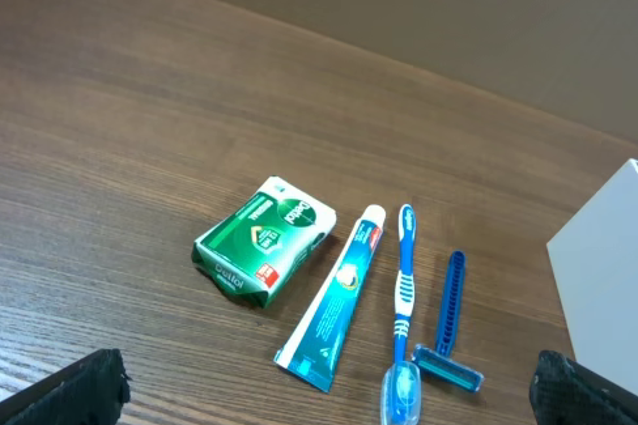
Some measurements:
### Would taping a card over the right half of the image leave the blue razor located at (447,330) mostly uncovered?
no

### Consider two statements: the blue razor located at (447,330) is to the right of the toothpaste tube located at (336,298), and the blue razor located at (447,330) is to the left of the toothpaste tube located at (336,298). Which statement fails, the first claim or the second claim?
the second claim

